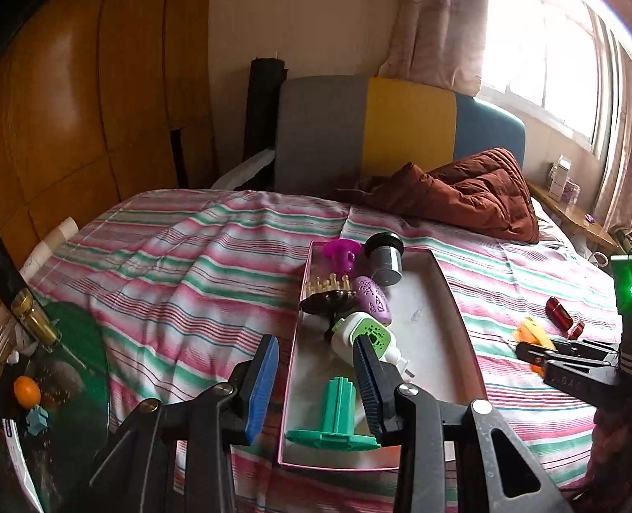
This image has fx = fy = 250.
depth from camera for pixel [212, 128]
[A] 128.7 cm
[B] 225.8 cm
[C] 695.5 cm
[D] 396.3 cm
A
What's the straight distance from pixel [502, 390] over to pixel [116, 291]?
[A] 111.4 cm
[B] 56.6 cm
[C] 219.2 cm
B
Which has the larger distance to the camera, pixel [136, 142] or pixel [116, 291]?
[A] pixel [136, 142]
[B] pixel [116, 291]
A
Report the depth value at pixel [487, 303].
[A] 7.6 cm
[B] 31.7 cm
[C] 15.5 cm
B
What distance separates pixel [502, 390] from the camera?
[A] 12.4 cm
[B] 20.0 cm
B
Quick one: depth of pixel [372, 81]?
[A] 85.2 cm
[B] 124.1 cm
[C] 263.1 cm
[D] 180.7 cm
A
